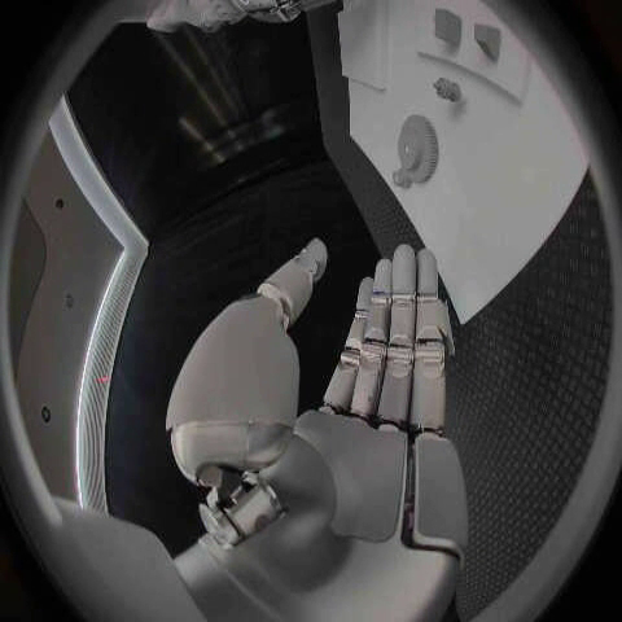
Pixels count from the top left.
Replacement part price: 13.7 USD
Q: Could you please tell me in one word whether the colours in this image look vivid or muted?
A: Muted
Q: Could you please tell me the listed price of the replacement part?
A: 13.7 USD
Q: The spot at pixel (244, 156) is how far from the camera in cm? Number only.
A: 76.6
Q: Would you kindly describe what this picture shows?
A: A wide-angle view shows a grey robotic hand with its fingers extended near a pale surface holding a toothed gear and a few other small grey parts.
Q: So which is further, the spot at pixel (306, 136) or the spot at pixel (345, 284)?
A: spot at pixel (306, 136)
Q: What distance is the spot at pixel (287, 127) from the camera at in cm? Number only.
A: 70.9
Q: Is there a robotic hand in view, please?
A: Yes, there is.
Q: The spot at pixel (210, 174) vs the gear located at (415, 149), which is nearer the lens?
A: gear located at (415, 149)
